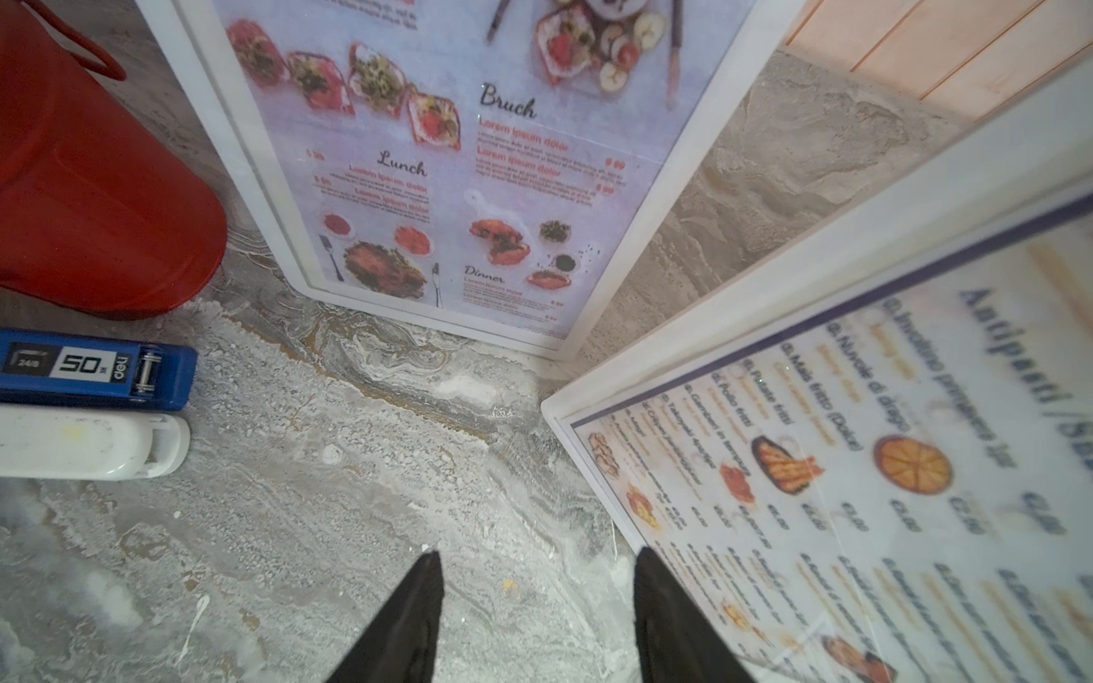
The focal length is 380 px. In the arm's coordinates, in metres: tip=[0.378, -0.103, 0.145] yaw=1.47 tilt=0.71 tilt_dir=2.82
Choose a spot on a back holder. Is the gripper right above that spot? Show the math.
Back holder: pixel (249, 177)
Going straight down, the gripper lands at: (496, 495)
Offset right in the picture ≈ -0.105 m
Offset up in the picture ≈ 0.124 m
Picture right, in the arm's axes = (cos(yaw), sin(yaw)) = (cos(1.47), sin(1.47)) = (0.101, 0.995)
Picture up, in the arm's axes = (-sin(yaw), cos(yaw)) = (-0.995, 0.101)
Move = offset right * picture right + offset up * picture up = -0.105 * (0.101, 0.995) + 0.124 * (-0.995, 0.101) = (-0.134, -0.092) m
Goal = tip + move = (0.378, -0.103) + (-0.134, -0.092) = (0.244, -0.195) m
Distance to move = sqrt((-0.134)^2 + (-0.092)^2) = 0.163 m
Lined up (within 0.02 m)? 0.163 >= 0.02, so no
